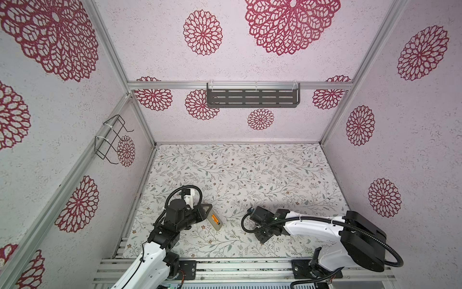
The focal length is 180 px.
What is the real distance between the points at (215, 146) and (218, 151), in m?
0.048
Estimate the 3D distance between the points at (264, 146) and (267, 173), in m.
0.223
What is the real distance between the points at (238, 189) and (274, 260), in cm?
38.2
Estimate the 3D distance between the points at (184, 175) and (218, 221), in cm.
39.0
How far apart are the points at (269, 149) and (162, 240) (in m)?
0.858
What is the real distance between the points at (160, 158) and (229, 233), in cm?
65.2
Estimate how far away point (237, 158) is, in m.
1.150
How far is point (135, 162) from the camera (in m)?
1.065
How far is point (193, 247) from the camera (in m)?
0.813
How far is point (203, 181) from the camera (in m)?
1.045
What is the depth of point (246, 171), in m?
1.091
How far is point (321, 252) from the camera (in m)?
0.645
